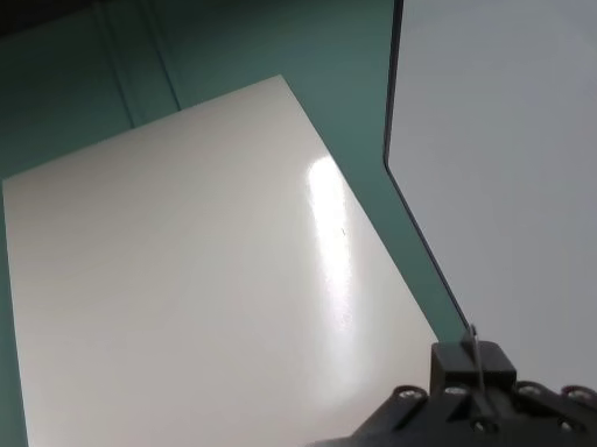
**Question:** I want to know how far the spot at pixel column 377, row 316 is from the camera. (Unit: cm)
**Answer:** It's 138.3 cm away.

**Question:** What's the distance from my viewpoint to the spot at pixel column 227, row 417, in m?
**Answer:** Maybe 1.291 m.

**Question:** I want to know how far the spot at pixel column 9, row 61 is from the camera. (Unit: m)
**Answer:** It's 2.186 m away.

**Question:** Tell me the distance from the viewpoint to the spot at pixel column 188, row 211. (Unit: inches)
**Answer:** Roughly 65.0 in.

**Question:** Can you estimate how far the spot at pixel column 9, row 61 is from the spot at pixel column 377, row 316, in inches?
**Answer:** About 58.2 in, straight-line.

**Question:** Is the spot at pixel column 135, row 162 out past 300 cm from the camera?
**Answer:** No.

